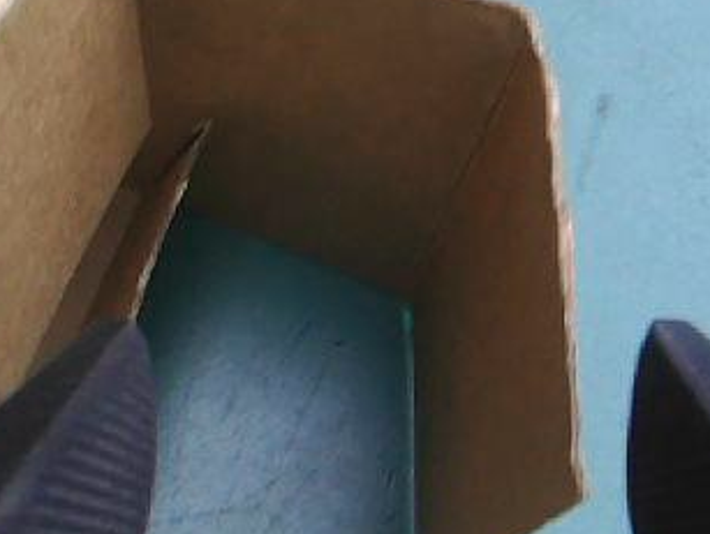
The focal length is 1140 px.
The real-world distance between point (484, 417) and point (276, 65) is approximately 11.2 cm.
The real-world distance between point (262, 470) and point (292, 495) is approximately 1.3 cm.
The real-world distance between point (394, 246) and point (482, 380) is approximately 8.1 cm.
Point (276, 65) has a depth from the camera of 31.5 cm.
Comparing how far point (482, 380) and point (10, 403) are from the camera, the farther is point (482, 380).
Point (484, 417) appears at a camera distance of 31.7 cm.
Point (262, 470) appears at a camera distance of 39.0 cm.
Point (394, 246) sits 38.7 cm from the camera.
